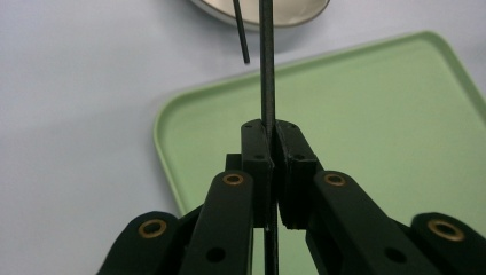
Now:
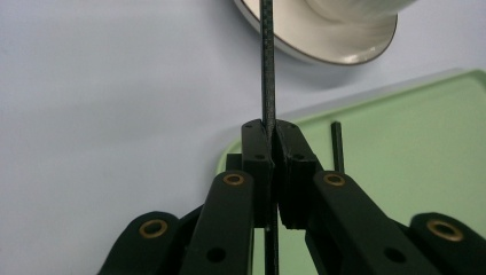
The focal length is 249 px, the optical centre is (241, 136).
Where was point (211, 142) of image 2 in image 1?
[149, 103]
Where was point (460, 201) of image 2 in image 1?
[410, 153]
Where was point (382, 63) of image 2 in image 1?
[327, 29]
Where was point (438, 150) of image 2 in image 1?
[387, 107]
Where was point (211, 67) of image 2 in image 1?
[150, 37]
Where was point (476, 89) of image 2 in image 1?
[428, 51]
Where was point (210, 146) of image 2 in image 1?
[148, 106]
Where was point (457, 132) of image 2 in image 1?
[408, 90]
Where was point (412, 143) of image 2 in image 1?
[358, 101]
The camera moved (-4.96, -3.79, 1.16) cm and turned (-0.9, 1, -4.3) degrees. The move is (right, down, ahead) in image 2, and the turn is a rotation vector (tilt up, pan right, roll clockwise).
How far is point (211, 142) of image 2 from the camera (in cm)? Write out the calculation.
Match in image 1: (149, 103)
Lens distortion: small
Corrected for the turn = (149, 103) rotated by (0.9, -1, 4.3) degrees = (147, 92)
Parallax in x = 147 - 211 = -64 px
Pixels from centre = 147 - 241 = -94 px
Depth = (focal length * move right - pixels from centre * move ahead) / parallax = (249 * (-4.96) - (-94) * 1.16) / (-64) = (-1235.04 - (-109.04)) / (-64) = -1126 / (-64) = 17.6 cm
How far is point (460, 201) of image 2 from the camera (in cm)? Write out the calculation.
Match in image 1: (410, 153)
Lens distortion: small
Corrected for the turn = (410, 153) rotated by (0.9, -1, 4.3) degrees = (402, 161)
Parallax in x = 402 - 460 = -58 px
Pixels from centre = 402 - 241 = 161 px
Depth = (focal length * move right - pixels from centre * move ahead) / parallax = (249 * (-4.96) - 161 * 1.16) / (-58) = (-1235.04 - 186.76) / (-58) = -1421.8 / (-58) = 24.5 cm
